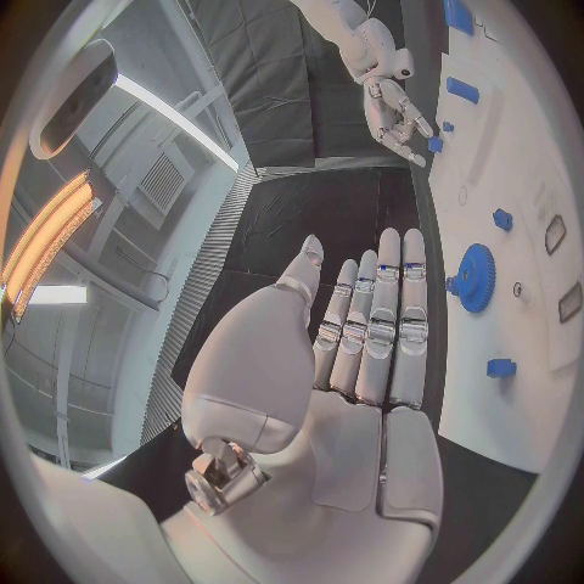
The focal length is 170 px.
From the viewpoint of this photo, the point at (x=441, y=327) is 7.7 in away.
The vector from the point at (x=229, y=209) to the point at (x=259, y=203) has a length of 16.3 in.
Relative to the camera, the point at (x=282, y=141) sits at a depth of 41.1 in.
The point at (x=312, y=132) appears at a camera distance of 36.9 in.
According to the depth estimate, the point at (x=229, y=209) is 56.1 in from the camera.
